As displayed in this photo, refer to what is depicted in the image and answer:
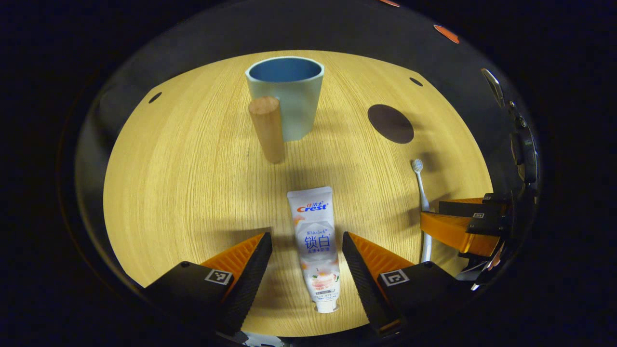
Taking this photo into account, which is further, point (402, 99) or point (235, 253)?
point (402, 99)

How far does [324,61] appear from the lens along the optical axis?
0.324 m

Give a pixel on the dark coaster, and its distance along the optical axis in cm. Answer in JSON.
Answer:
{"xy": [390, 123], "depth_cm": 23.9}

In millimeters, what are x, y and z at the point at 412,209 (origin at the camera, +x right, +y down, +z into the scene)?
(157, 56, 186)

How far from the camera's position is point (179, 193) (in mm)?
175

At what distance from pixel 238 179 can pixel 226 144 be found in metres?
0.070

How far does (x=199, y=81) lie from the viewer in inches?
11.17

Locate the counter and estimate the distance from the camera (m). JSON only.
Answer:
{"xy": [183, 183], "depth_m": 0.182}

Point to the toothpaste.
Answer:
[315, 246]

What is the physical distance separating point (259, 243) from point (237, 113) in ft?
0.770

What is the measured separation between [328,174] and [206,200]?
0.172 m

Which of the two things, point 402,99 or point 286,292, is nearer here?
point 286,292

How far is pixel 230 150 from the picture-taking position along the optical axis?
20.3cm

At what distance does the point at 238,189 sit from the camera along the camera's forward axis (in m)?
0.184

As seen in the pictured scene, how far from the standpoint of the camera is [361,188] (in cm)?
19.4

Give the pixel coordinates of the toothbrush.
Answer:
(425,206)

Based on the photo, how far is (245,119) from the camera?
0.226 meters

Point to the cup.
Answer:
(286,96)

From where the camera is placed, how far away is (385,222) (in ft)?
0.587

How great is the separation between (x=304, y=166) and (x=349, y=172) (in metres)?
0.061

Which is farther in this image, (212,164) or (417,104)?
(417,104)

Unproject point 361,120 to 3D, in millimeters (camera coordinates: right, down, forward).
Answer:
(93, -110, 237)
